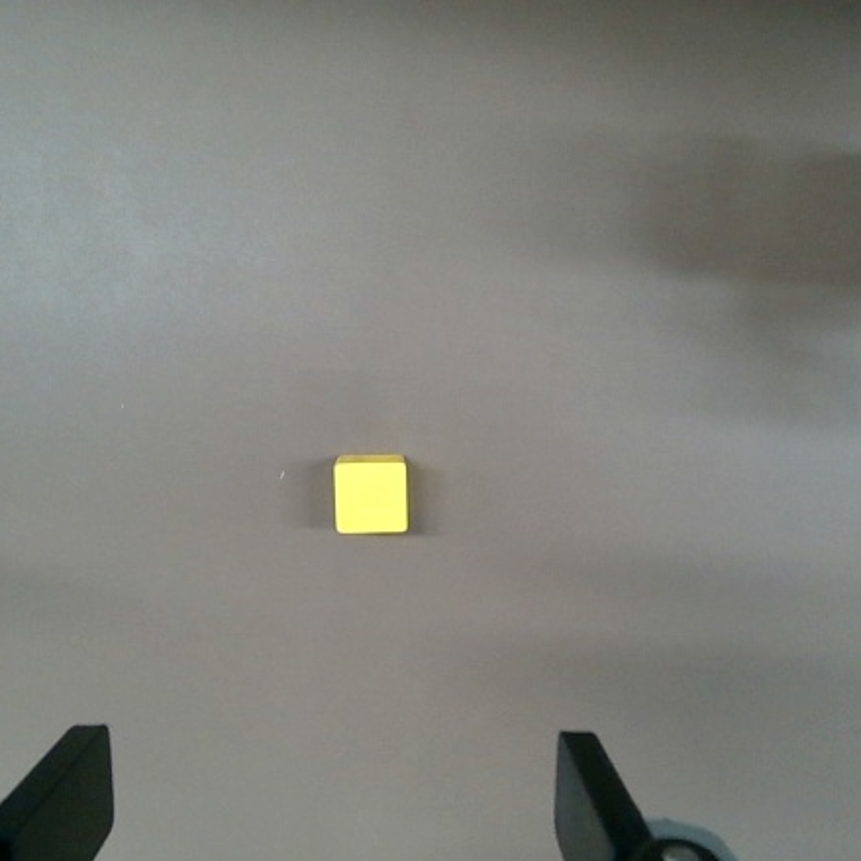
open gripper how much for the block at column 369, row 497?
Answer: 53mm
